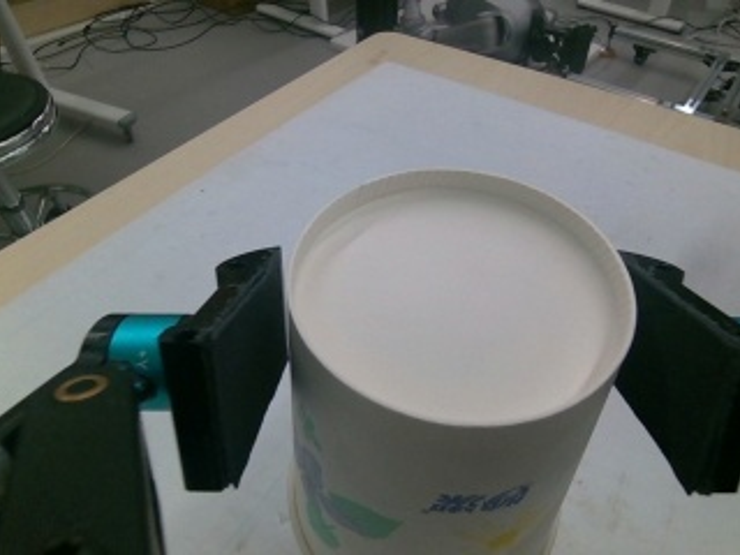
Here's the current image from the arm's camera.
- depth at the spot at x=197, y=255: 0.333 meters
- the spot at x=664, y=114 observed depth: 0.481 meters
- Euclidean distance the spot at x=264, y=190 to the spot at x=579, y=26: 1.690 meters
- Euclidean the spot at x=186, y=227–the spot at x=112, y=195: 0.098 meters
- more distant of the spot at x=579, y=26 / the spot at x=186, y=227: the spot at x=579, y=26
